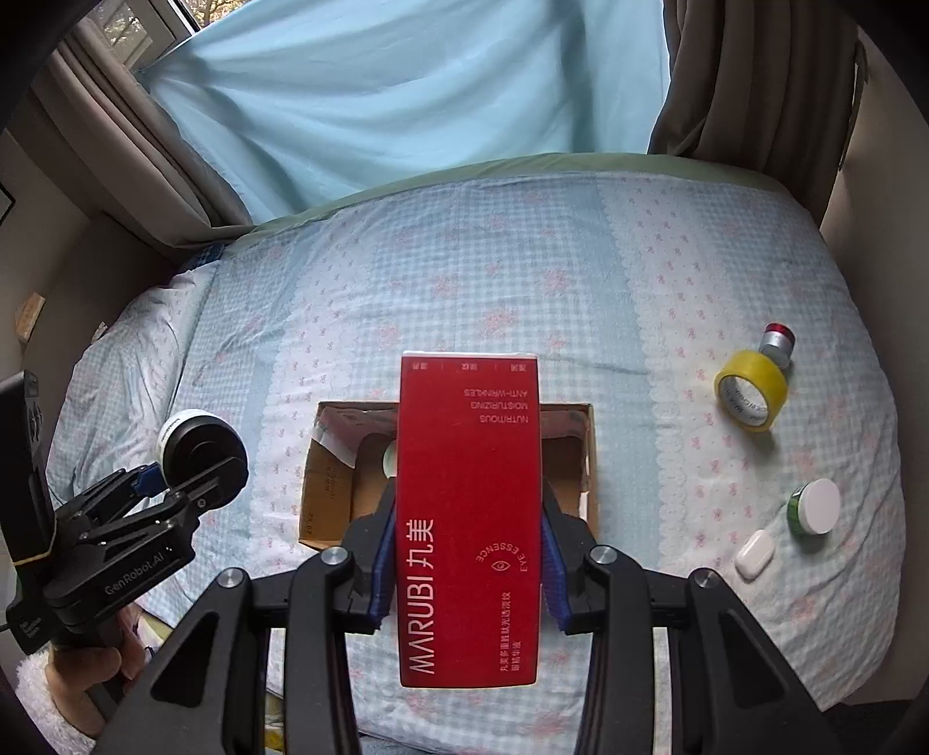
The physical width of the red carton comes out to 0.038 m.
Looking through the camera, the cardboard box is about 0.310 m away.
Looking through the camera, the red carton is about 0.087 m away.
